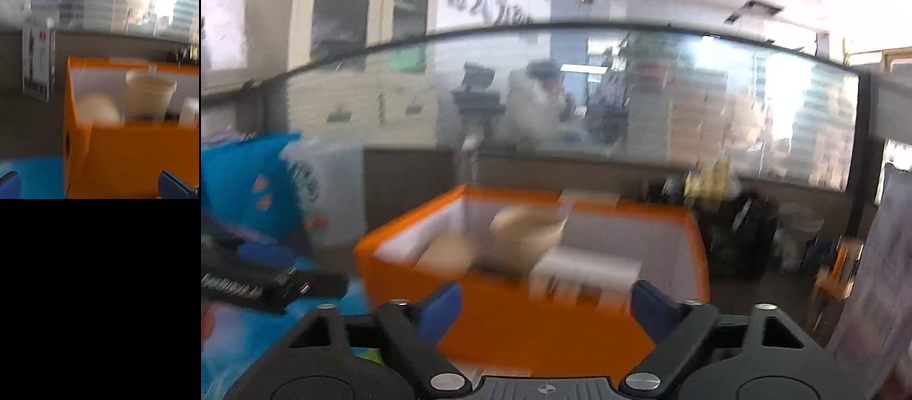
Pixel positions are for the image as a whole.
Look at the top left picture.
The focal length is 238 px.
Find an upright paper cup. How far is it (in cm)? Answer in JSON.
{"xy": [149, 95], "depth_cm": 31.3}
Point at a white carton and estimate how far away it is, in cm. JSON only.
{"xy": [39, 62], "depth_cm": 43.3}
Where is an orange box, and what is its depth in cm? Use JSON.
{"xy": [170, 148], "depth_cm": 21.8}
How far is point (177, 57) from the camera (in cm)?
46.5
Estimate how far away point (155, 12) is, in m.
0.48
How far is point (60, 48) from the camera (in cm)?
47.9
